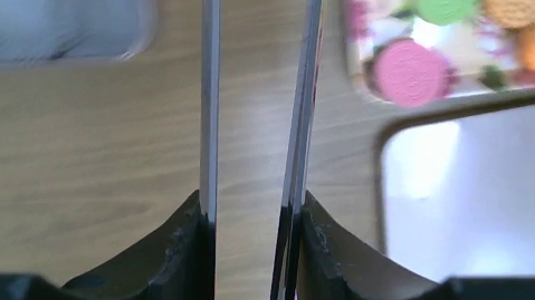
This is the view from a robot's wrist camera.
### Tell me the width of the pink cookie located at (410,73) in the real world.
Around 50 mm across.

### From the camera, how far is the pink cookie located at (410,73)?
Roughly 283 mm from the viewpoint.

